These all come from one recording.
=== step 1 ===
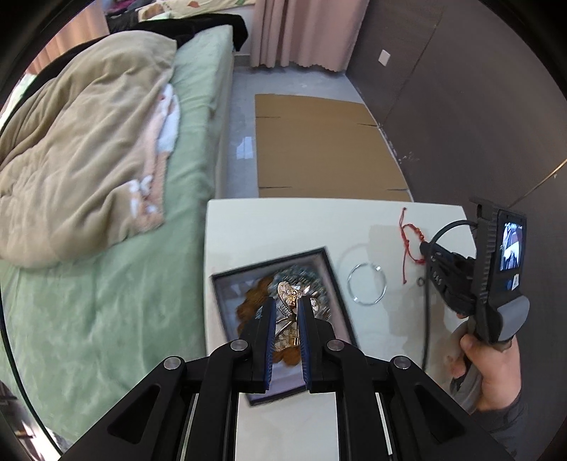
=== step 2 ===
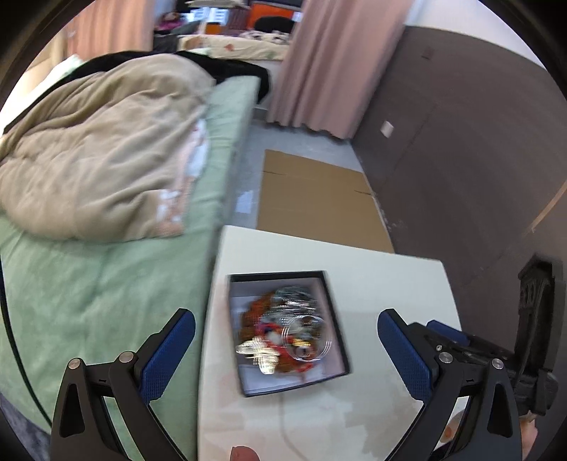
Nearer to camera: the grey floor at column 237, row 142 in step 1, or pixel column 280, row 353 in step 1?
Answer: Pixel column 280, row 353 in step 1.
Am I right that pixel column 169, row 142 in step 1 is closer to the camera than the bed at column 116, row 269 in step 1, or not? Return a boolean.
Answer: False
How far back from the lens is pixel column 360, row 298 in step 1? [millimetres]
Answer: 239 millimeters.
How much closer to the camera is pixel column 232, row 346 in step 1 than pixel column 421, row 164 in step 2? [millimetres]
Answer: 765 millimeters.
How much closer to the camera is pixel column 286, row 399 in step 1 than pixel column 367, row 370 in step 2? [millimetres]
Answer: 44 millimeters.
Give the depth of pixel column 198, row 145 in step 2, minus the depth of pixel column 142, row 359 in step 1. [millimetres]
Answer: 212 millimeters.
